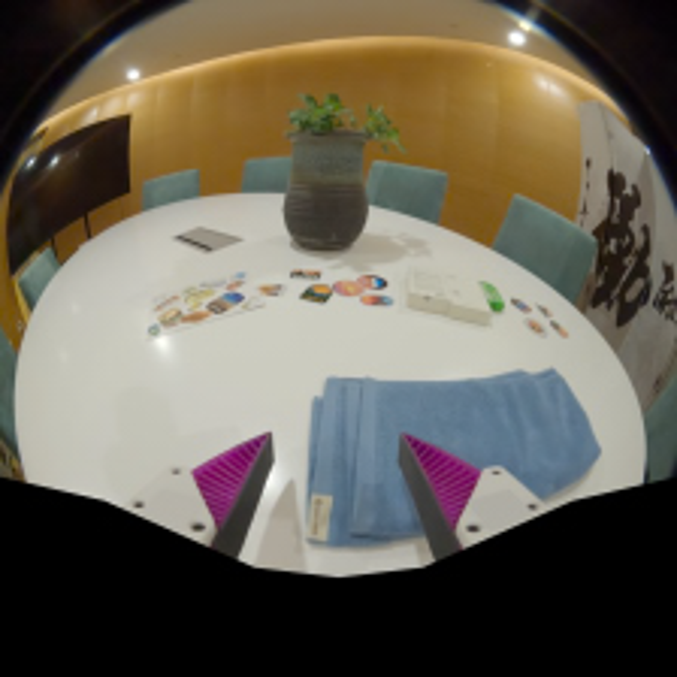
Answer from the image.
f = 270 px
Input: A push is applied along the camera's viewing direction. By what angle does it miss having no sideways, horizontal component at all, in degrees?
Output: 50 deg
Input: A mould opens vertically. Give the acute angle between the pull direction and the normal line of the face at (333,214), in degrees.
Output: 86 deg
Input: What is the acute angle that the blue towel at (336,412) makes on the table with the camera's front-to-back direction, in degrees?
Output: 6 deg
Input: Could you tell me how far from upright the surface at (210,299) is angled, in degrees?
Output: 90 deg
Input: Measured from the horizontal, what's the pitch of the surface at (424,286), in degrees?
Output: 1 deg
